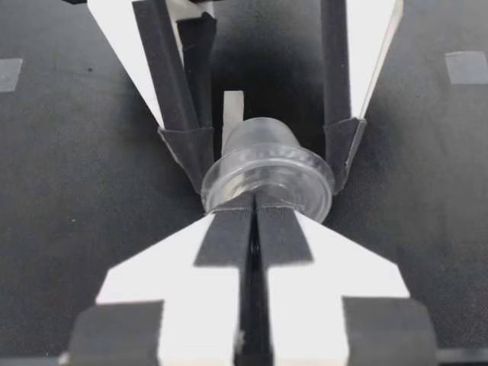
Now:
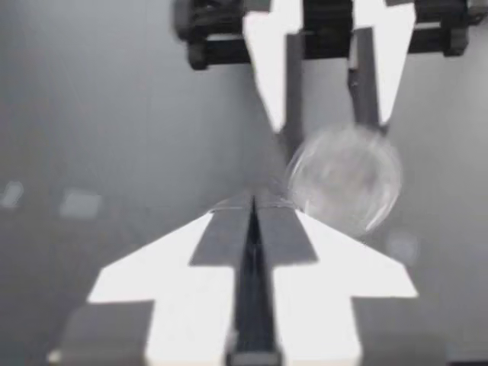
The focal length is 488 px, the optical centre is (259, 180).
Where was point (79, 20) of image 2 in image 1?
out of view
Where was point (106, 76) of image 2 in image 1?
out of view
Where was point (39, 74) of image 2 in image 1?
out of view
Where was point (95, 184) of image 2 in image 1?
[11, 46]
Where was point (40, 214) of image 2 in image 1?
out of view
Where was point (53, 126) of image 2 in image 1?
out of view
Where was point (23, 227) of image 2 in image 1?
out of view
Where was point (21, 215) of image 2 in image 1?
out of view
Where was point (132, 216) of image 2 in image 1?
[68, 82]
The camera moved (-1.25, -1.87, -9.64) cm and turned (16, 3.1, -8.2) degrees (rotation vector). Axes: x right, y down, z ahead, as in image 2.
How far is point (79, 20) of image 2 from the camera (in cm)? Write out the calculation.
Match in image 1: out of view, so can't triangulate
Estimated depth ~ 43.9 cm
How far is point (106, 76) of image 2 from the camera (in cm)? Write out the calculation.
Match in image 1: out of view, so can't triangulate
Estimated depth ~ 39.6 cm
